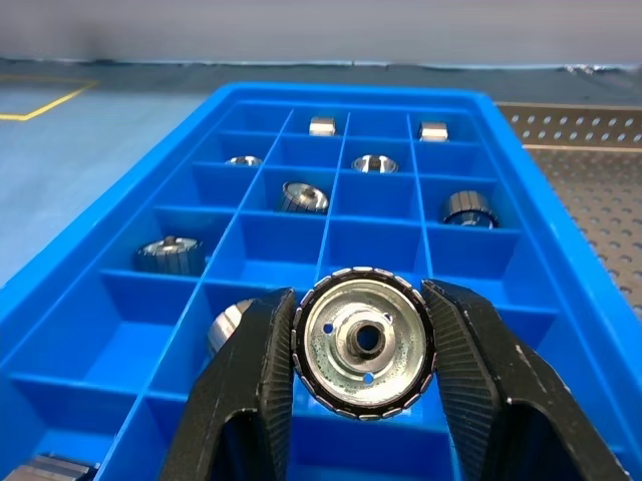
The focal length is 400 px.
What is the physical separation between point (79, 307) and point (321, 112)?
0.829 ft

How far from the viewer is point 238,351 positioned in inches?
2.77

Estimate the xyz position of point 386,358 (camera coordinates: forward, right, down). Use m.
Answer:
(0.091, 0.015, 0.026)

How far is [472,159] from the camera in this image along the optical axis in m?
0.295

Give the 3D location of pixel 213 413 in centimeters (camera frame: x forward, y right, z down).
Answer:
(5.9, -1.6, 2.5)

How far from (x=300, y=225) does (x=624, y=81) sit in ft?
2.175

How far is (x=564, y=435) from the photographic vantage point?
53mm

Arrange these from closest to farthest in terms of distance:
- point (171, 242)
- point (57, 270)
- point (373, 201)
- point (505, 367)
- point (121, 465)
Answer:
point (505, 367) → point (121, 465) → point (57, 270) → point (171, 242) → point (373, 201)

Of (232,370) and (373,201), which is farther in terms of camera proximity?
(373,201)

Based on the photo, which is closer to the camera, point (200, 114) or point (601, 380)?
point (601, 380)

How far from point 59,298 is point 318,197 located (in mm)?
152

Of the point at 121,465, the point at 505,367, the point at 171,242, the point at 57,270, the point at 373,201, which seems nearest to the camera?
the point at 505,367

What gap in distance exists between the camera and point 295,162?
1.028ft

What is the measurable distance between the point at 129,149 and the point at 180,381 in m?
0.313

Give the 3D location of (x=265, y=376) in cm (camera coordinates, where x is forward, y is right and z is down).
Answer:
(6.5, -0.9, 2.1)

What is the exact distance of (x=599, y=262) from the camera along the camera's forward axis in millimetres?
161

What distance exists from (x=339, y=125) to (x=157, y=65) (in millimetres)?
460

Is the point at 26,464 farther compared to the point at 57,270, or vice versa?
the point at 57,270

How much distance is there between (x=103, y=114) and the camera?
469 millimetres

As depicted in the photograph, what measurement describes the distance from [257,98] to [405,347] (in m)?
0.315

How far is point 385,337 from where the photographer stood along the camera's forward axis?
90 millimetres

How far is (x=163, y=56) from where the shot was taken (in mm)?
656

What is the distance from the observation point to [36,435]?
0.481 feet
